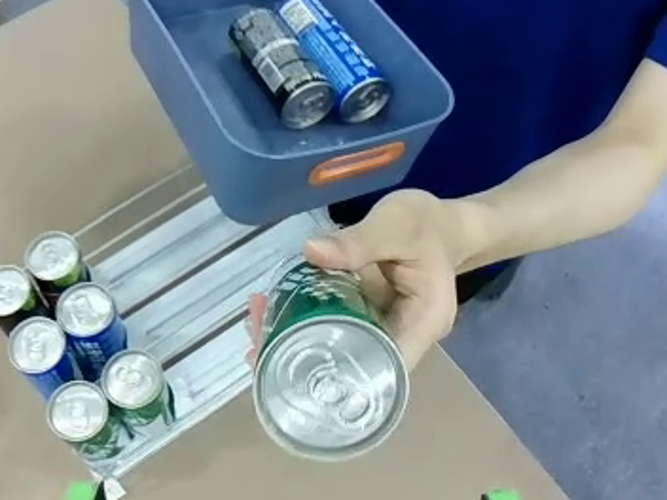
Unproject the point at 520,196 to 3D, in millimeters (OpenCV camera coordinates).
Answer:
(134, -40, 477)

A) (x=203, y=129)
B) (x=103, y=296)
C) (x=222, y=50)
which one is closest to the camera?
(x=203, y=129)

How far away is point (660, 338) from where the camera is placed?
71.92 inches

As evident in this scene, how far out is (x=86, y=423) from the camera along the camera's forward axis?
1.688 feet

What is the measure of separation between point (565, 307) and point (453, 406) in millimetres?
1232

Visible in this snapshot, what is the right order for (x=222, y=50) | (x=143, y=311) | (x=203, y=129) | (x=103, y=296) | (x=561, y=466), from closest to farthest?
1. (x=203, y=129)
2. (x=103, y=296)
3. (x=222, y=50)
4. (x=143, y=311)
5. (x=561, y=466)

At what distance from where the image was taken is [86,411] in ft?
1.702

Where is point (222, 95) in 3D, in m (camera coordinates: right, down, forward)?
(-0.096, -0.137, 0.588)

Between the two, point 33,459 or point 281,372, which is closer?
point 281,372

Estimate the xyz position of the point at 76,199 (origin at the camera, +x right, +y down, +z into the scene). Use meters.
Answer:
(-0.304, -0.064, 0.775)

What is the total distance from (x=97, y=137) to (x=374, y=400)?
0.703 meters

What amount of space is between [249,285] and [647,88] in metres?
0.453

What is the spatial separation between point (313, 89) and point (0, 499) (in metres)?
0.500

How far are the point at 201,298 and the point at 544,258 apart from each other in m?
1.387

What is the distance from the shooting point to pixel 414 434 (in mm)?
692

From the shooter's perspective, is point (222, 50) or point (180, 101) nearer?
point (180, 101)

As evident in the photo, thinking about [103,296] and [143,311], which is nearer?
[103,296]

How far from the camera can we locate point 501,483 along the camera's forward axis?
2.229 feet

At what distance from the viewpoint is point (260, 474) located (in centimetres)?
65.2

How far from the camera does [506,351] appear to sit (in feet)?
5.745

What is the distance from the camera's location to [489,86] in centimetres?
66.1

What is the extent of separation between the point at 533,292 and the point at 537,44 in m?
1.329

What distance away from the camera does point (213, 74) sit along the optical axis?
1.964 feet
